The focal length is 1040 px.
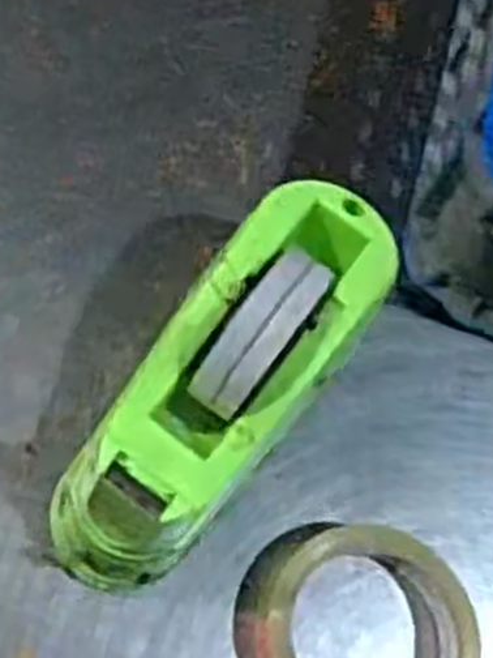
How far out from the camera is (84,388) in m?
0.547

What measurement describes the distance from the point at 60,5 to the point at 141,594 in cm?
35.2

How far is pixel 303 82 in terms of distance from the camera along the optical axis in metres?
0.622

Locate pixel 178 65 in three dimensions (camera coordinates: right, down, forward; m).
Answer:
(-0.041, -0.160, 0.618)

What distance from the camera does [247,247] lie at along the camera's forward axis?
1.560 ft

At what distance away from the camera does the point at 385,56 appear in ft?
2.093

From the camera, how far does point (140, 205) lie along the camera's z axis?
1.922 feet

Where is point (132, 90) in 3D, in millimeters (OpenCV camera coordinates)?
(-68, -143, 611)

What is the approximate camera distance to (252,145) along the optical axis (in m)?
0.610

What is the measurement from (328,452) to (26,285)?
18.1 centimetres

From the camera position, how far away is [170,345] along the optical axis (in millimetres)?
479

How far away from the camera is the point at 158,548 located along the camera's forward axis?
475mm

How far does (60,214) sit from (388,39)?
0.233 metres

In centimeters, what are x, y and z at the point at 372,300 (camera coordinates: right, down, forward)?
(5.5, -1.4, 47.5)

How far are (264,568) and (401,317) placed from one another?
6.07 inches

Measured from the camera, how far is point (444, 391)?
22.96 inches

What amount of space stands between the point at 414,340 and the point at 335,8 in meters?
0.210

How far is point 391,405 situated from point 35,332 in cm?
19.3
